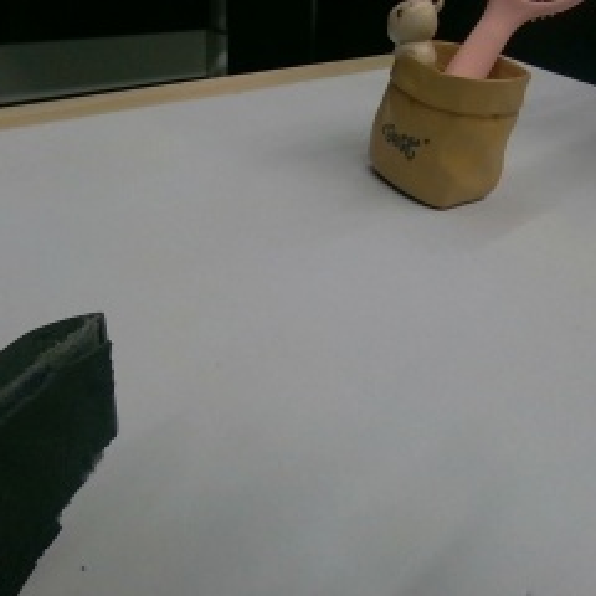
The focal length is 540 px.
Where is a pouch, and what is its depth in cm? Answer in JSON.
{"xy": [445, 122], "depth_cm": 29.3}
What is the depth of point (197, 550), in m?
0.15
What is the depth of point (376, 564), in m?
0.15
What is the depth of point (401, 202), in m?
0.33
